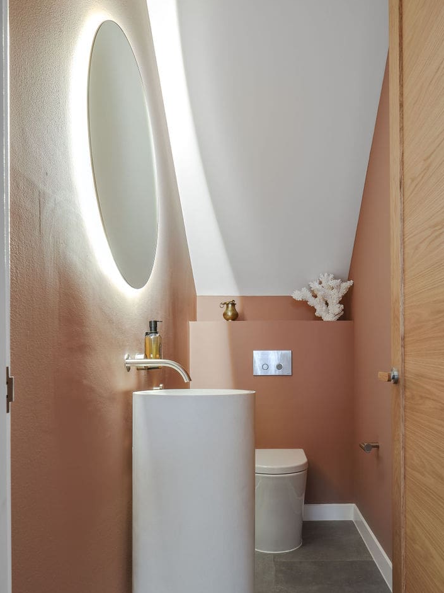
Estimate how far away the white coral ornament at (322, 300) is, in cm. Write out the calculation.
Edges: (291, 295), (343, 312)
Real size ≈ 32.5 cm
Size in pixels = √((343 − 291)² + (312 − 295)²) = 55 px
Focal length ≈ 460 px
Depth = focal length × real size ÷ size in pixels = 460 × 32.5 ÷ 55 = 271.8 cm
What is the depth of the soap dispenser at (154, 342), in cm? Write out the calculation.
Edges: (153, 320), (152, 359)
Real size ≈ 13.6 cm
Size in pixels = √((153 − 152)² + (359 − 320)²) = 39 px
Depth = focal length × real size ÷ size in pixels = 460 × 13.6 ÷ 39 = 160.4 cm
